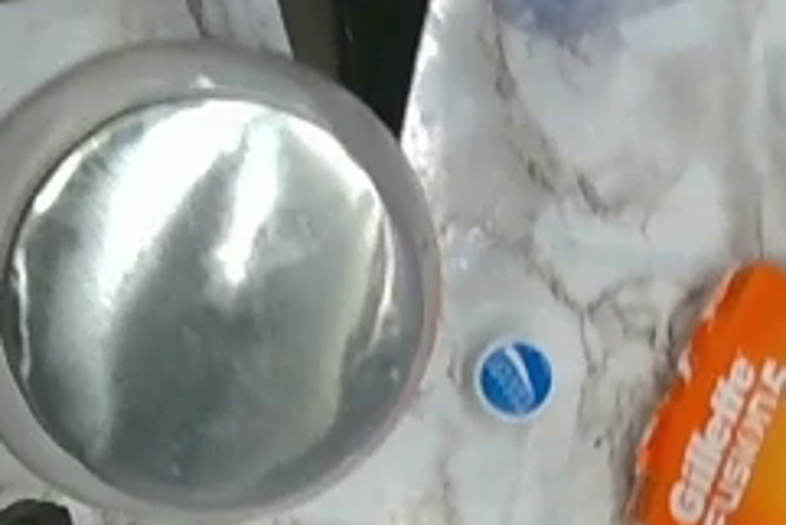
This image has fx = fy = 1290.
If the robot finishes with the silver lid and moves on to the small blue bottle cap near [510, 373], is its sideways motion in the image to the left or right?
Right.
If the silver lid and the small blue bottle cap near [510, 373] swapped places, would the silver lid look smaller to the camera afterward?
Yes.
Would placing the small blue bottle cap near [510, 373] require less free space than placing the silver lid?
Yes.
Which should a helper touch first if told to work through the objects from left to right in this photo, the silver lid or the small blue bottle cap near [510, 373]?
The silver lid.
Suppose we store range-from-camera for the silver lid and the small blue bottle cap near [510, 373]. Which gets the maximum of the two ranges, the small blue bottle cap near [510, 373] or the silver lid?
The small blue bottle cap.
